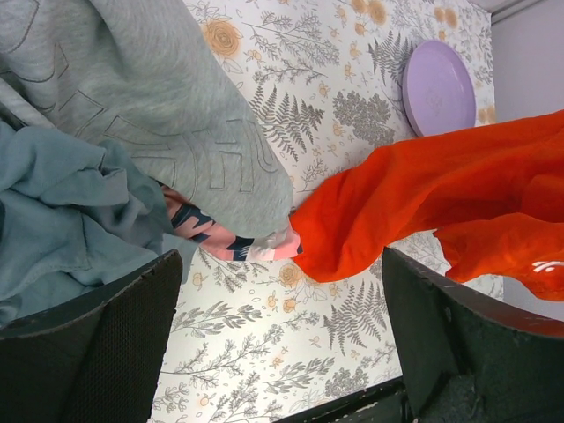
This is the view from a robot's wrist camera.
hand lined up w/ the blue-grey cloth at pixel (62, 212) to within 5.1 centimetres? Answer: nope
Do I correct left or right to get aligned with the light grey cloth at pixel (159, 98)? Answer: left
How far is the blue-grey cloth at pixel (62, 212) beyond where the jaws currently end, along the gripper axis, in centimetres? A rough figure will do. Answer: around 3 centimetres
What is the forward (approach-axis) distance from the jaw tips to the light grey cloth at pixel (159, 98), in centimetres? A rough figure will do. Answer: around 16 centimetres
